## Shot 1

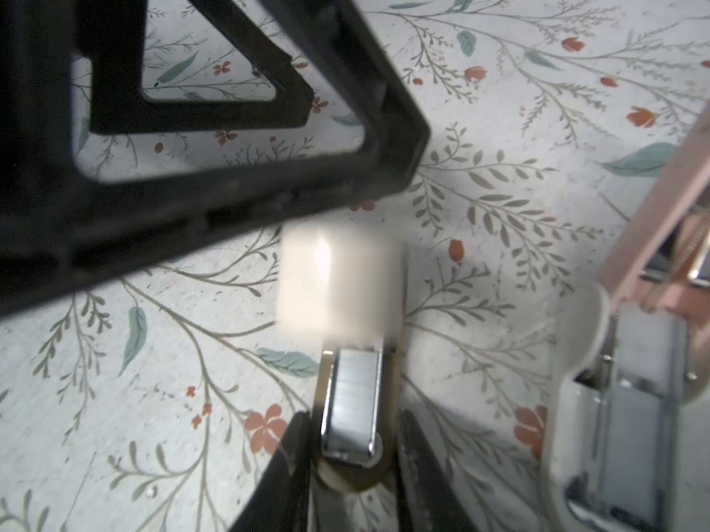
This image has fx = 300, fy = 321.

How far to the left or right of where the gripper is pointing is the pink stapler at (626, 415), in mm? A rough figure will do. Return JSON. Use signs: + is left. {"left_mm": -71}
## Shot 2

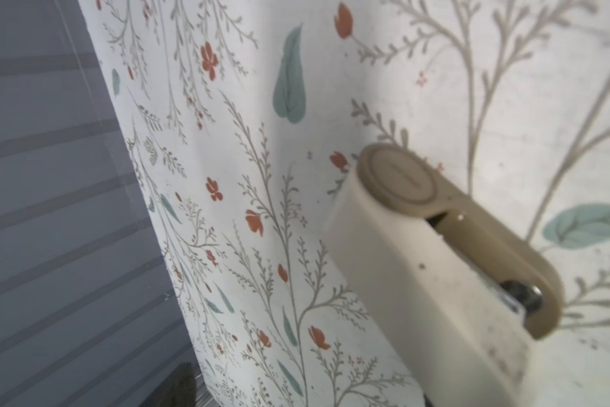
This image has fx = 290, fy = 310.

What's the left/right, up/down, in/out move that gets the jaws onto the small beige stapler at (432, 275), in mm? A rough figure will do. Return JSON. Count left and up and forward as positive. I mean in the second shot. {"left_mm": -28, "up_mm": 46, "forward_mm": -9}
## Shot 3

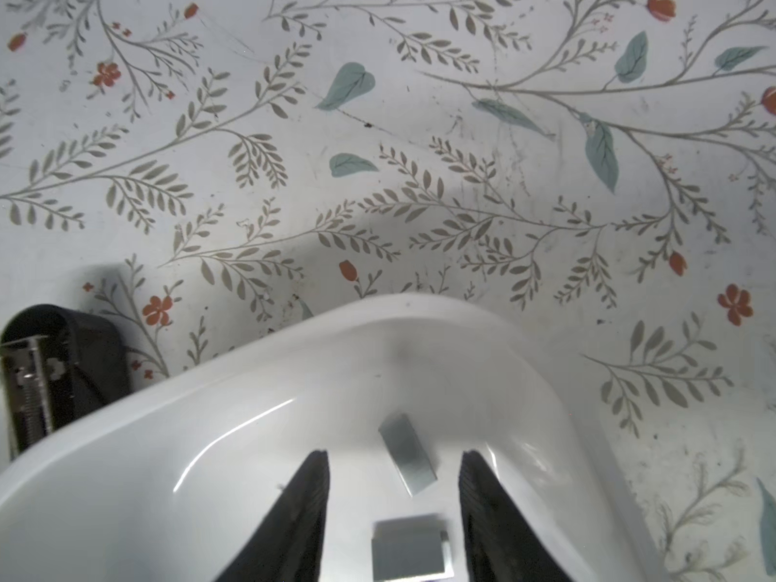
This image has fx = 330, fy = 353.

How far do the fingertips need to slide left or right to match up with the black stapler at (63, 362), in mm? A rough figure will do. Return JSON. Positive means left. {"left_mm": 116}
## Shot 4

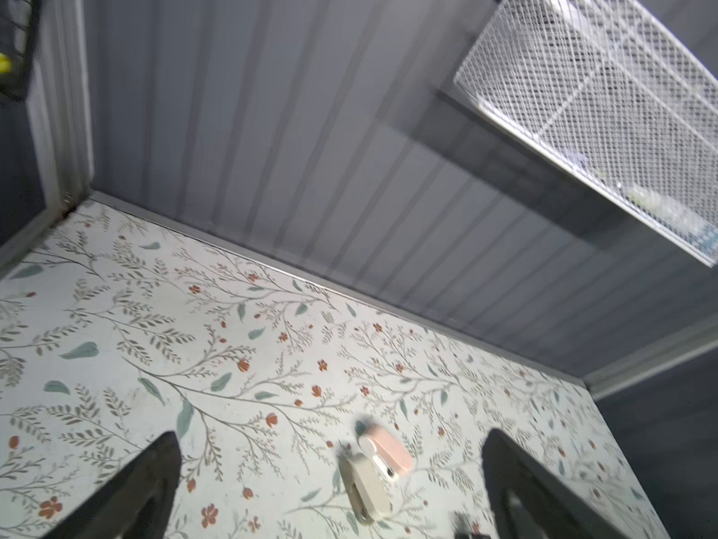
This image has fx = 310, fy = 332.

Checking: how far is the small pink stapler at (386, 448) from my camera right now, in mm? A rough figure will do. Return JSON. {"value_mm": 382}
